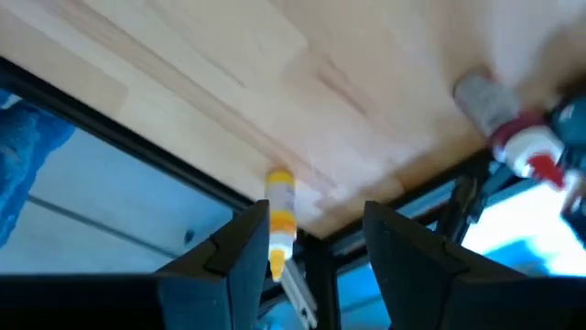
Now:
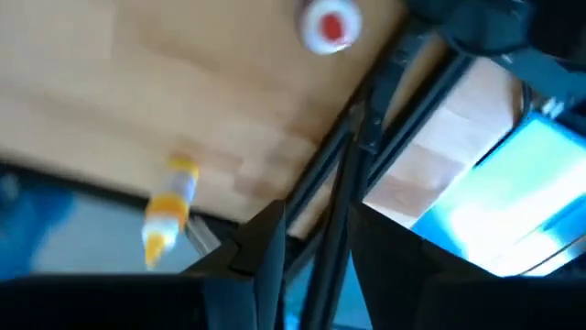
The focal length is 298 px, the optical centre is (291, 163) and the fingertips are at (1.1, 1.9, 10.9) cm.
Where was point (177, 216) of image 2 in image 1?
[292, 233]
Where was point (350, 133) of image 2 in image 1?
[456, 201]
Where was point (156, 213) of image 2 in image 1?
[279, 228]
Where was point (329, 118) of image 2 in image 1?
[428, 174]
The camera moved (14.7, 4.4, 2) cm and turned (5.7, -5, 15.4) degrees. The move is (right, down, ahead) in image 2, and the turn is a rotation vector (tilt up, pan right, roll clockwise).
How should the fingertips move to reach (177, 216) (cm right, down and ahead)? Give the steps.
Match in image 1: (292, 233)
Lens distortion: small
Corrected for the turn = (292, 233) rotated by (-5.7, 5, -15.4) degrees = (342, 259)
Shift in x = 342 - 177 = 165 px
Pixels from centre = 342 - 291 = 51 px
Depth = (focal length * move right - pixels from centre * move ahead) / shift = (298 * 14.7 - 51 * 2) / 165 = (4380.6 - 102) / 165 = 4278.6 / 165 = 25.9 cm
Right of the camera = (x - centre x) * depth / focal length = (177 - 291) * 25.9 / 298 = -9.9 cm
Down from the camera = (y - centre y) * depth / focal length = (216 - 163) * 25.9 / 298 = 4.6 cm
Offset = (right, down, depth) - fingertips = (-9.9, 4.6, 25.9) - (1.1, 1.9, 10.9) = (-11.0, 2.7, 15.0) cm
If I closed now, would that point be between the fingertips? no
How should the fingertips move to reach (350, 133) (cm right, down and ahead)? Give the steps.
Match in image 1: (456, 201)
Lens distortion: small
Corrected for the turn = (456, 201) rotated by (-5.7, 5, -15.4) degrees = (502, 182)
Shift in x = 502 - 350 = 152 px
Pixels from centre = 502 - 291 = 211 px
Depth = (focal length * move right - pixels from centre * move ahead) / shift = (298 * 14.7 - 211 * 2) / 152 = (4380.6 - 422) / 152 = 3958.6 / 152 = 26.0 cm
Right of the camera = (x - centre x) * depth / focal length = (350 - 291) * 26.0 / 298 = 5.1 cm
Down from the camera = (y - centre y) * depth / focal length = (133 - 163) * 26.0 / 298 = -2.6 cm
Offset = (right, down, depth) - fingertips = (5.1, -2.6, 26.0) - (1.1, 1.9, 10.9) = (4.0, -4.5, 15.1) cm
If I closed now, would that point be between the fingertips? no
